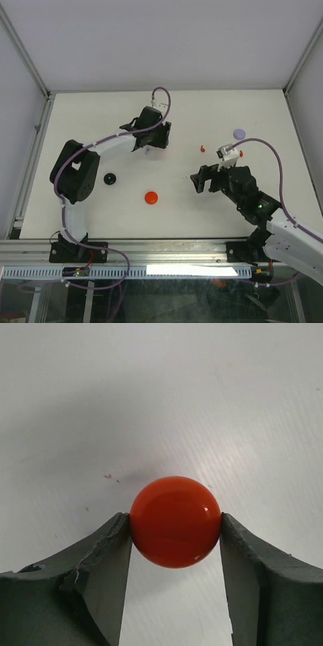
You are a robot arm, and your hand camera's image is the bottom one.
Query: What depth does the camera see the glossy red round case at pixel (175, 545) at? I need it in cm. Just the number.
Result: 13.2
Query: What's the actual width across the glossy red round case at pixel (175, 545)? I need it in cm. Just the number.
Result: 4.6
